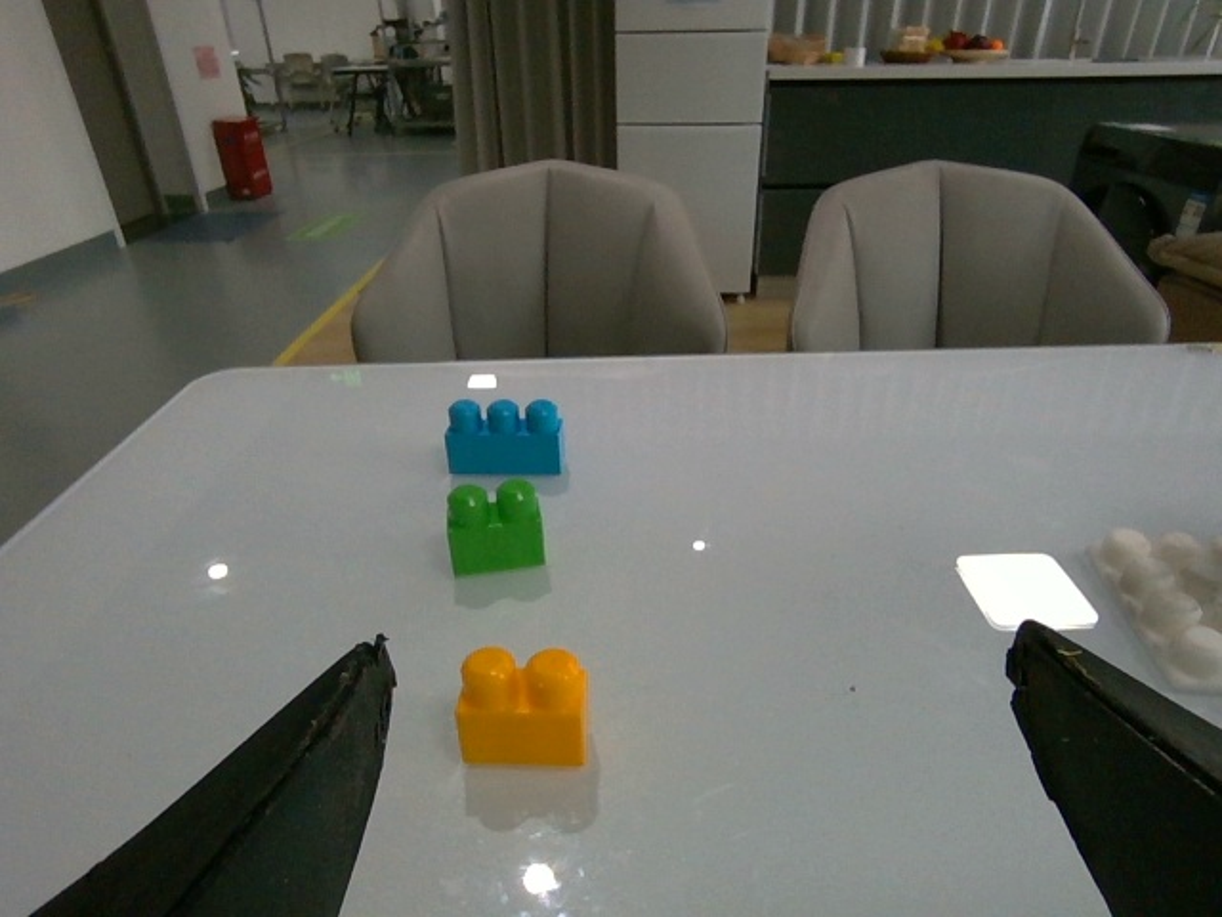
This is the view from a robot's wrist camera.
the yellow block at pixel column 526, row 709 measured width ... 6.3 centimetres
